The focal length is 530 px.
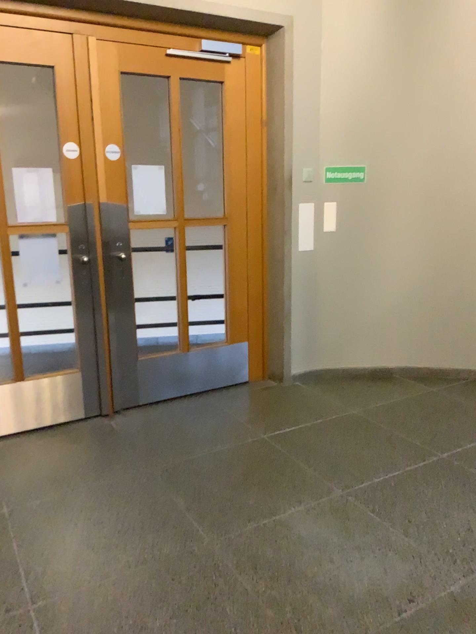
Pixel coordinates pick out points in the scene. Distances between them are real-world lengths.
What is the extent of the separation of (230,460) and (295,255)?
5.26 ft

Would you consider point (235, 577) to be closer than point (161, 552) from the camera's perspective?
Yes

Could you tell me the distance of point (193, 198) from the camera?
3.56 meters

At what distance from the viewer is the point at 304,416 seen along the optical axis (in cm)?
333

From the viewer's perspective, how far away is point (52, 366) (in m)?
3.54

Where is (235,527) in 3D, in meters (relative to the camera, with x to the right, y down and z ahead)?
(-0.01, 0.91, 2.22)

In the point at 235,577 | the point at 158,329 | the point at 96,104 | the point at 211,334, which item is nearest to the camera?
the point at 235,577

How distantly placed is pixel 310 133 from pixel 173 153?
981 millimetres

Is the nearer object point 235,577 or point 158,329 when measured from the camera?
point 235,577

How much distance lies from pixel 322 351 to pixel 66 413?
187cm

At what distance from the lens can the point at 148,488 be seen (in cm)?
252

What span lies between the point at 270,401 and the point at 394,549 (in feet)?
5.27

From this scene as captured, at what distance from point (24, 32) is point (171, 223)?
130cm

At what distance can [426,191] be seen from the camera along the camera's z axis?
375 cm

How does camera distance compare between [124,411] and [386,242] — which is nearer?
[124,411]

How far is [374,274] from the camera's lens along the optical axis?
153 inches

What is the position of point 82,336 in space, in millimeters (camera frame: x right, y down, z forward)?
(-948, 164, 3238)

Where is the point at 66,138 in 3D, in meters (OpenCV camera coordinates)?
(-0.96, -0.97, 2.98)

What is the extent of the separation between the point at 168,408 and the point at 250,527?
139 centimetres

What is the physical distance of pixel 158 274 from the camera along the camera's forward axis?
348 centimetres

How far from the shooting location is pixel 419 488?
2.51 metres

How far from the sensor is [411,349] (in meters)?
4.01

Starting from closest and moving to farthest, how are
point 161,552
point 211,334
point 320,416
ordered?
point 161,552
point 320,416
point 211,334
